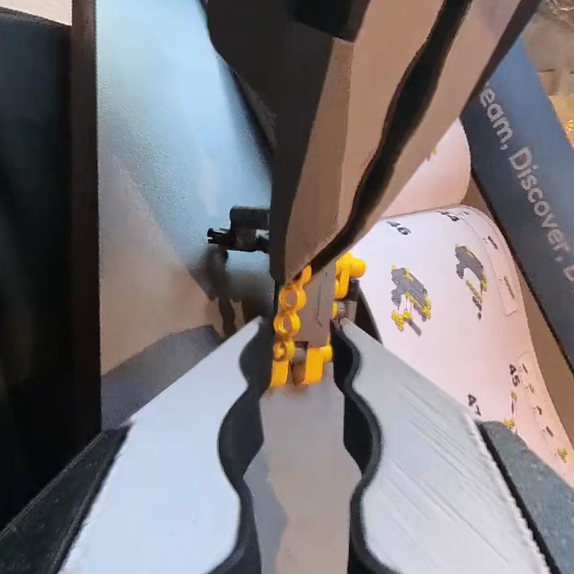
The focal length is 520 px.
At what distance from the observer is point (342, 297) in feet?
0.634

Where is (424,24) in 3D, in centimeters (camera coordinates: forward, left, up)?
(12.2, -3.0, 5.4)

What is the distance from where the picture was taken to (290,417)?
180mm

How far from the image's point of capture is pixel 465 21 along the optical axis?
13.2 centimetres

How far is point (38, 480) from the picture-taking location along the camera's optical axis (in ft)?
0.495

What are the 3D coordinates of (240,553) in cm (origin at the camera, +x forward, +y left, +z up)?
(6.6, 0.6, -3.7)

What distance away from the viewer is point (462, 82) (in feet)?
0.480

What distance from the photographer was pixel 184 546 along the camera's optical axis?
6.8 centimetres

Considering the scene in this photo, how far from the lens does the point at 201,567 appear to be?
0.064m

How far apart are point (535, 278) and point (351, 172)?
0.236 m

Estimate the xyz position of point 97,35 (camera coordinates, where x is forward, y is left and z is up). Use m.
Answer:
(0.203, 0.066, 0.084)

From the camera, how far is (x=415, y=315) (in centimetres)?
22.6

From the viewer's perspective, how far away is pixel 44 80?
0.877 ft
